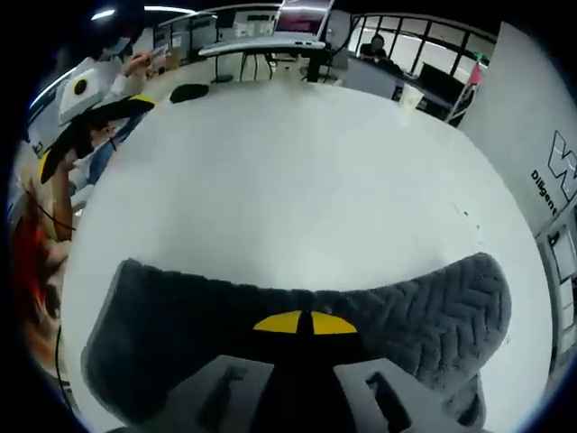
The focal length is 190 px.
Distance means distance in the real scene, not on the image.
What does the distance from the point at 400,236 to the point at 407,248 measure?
1.5cm

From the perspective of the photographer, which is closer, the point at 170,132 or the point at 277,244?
the point at 277,244

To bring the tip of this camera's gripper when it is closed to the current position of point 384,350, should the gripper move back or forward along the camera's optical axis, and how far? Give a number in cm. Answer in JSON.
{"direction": "back", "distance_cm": 2.7}

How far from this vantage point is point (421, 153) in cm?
29.4

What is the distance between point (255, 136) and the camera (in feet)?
0.78

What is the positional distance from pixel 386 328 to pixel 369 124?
348 millimetres

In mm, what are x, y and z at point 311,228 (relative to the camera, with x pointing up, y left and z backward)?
(-3, -11, -168)

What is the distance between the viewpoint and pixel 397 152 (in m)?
0.27

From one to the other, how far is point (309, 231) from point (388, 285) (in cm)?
8.5

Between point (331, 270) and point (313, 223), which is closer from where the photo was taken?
point (331, 270)

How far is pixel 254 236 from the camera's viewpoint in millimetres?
157

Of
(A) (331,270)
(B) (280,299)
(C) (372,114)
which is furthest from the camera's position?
(C) (372,114)

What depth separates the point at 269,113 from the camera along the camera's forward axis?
285 millimetres

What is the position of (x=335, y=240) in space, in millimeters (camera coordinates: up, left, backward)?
(-13, -32, -165)

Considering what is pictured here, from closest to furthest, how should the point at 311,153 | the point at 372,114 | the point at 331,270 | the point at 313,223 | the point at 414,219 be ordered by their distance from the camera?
the point at 331,270, the point at 313,223, the point at 414,219, the point at 311,153, the point at 372,114

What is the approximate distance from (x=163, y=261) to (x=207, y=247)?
0.04m

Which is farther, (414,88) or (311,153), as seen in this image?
(414,88)

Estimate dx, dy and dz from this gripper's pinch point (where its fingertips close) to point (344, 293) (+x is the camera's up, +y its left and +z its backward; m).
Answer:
(0.003, -0.023, -0.008)

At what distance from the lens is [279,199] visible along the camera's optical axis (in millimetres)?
181

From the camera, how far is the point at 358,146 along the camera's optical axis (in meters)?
0.26

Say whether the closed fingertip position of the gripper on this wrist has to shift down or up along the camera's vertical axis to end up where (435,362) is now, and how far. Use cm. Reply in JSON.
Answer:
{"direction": "down", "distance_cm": 5.9}

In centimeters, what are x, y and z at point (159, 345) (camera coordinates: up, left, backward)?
(-7.5, 8.7, -7.6)

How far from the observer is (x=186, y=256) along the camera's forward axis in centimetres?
13.7

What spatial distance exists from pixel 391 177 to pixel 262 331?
0.24 meters

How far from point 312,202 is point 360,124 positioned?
231 millimetres

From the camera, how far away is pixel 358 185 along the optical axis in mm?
209

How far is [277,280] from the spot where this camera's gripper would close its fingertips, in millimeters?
33
